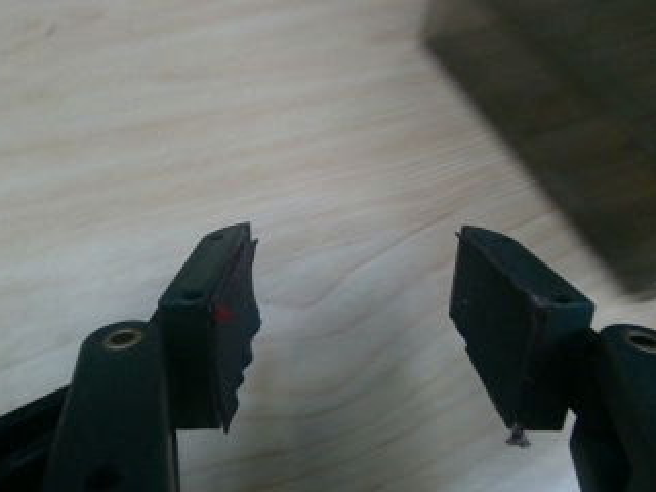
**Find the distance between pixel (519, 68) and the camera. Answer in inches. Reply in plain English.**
Pixel (519, 68) lies at roughly 6 in from the camera.

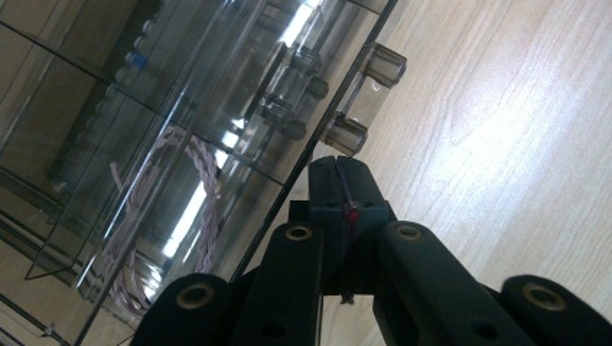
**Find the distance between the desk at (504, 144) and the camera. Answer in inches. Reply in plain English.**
The desk at (504, 144) lies at roughly 7 in from the camera.

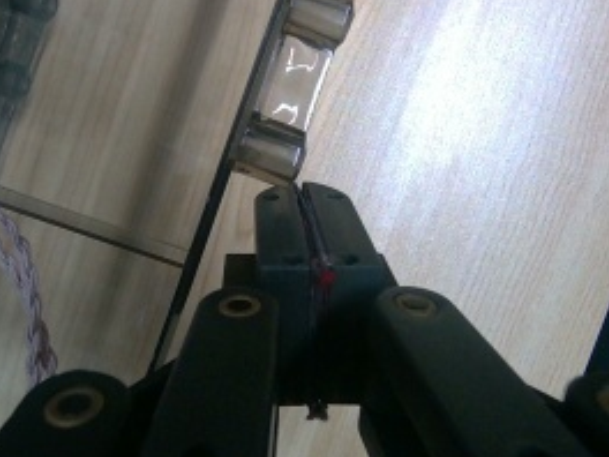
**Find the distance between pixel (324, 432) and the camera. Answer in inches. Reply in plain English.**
Pixel (324, 432) lies at roughly 7 in from the camera.

